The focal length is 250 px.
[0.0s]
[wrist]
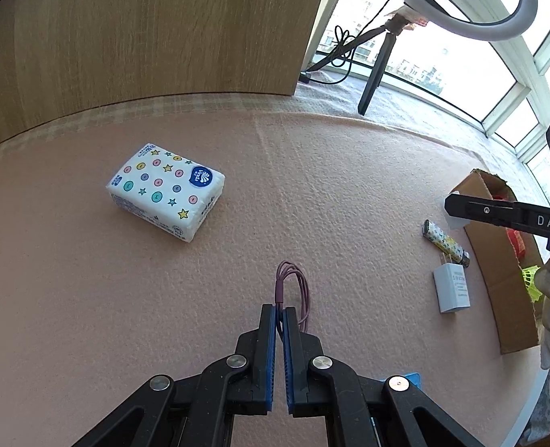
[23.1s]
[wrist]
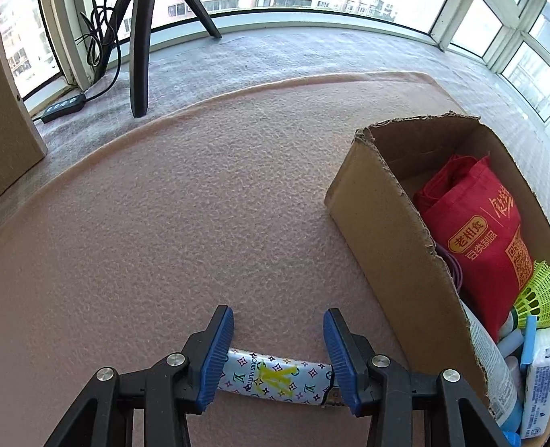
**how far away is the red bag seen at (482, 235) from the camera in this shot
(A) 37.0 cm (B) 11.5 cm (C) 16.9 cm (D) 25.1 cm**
B

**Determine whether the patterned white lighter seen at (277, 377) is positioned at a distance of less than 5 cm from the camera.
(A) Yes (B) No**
B

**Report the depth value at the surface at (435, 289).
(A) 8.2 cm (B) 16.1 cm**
A

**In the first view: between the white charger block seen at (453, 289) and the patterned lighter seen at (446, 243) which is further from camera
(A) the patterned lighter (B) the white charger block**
A

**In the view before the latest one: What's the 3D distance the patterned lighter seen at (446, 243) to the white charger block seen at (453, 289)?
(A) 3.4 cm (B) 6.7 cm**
B

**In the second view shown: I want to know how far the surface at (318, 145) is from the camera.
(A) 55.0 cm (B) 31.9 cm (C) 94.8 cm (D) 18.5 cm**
D

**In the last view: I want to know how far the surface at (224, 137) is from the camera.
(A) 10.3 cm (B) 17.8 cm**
B

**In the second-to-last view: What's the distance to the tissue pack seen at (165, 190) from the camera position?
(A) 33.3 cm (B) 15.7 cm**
B

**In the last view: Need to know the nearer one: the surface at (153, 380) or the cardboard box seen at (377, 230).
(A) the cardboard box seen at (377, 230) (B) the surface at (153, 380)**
B

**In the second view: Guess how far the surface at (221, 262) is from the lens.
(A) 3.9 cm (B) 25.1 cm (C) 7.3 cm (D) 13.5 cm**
D

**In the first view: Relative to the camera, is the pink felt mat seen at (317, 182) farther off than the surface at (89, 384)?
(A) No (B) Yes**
B

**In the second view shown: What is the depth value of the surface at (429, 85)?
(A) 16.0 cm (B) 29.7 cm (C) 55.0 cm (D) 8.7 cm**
B

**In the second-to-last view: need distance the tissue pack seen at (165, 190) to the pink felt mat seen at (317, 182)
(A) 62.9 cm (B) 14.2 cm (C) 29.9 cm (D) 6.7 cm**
B

